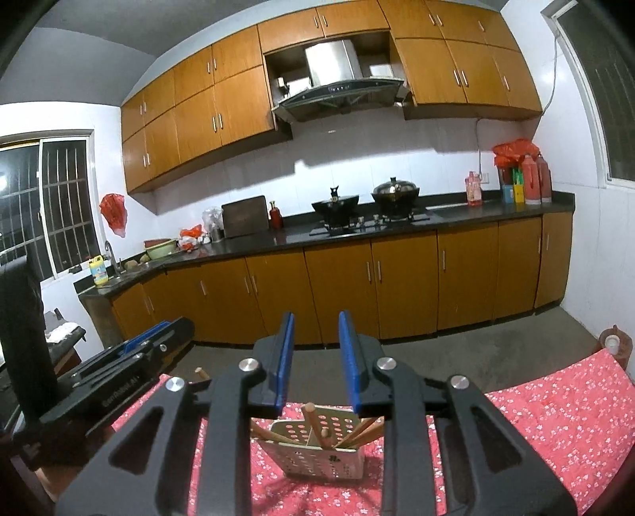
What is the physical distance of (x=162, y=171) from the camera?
5.292 feet

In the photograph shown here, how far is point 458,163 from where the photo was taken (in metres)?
1.530

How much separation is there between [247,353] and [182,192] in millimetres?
1592

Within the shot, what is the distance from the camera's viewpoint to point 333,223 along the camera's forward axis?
1.523 meters

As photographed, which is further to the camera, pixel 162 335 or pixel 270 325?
pixel 270 325

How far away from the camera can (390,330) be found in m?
1.426

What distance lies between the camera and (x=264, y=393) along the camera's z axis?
0.222 ft

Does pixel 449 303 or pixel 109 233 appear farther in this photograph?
pixel 109 233

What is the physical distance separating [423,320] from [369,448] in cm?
120.9

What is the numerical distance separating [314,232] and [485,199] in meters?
1.374

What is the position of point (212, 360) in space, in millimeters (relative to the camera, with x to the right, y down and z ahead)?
(-780, 756, 1591)

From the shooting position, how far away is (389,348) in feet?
4.670

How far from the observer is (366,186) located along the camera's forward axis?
172.3 centimetres

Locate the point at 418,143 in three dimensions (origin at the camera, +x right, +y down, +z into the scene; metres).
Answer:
(0.761, -0.855, 1.558)

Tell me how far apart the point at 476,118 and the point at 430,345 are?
1.741 metres

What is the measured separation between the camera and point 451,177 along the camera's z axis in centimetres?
157.2

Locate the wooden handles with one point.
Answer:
[314, 421]

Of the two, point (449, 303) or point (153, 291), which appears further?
point (153, 291)
